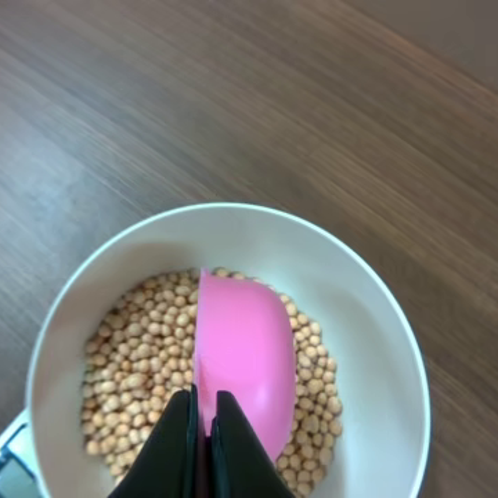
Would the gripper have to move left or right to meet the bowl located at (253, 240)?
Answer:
right
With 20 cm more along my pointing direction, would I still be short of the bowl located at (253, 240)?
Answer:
no
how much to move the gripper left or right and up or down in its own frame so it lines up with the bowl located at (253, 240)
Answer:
2.5 cm right, 2.2 cm down
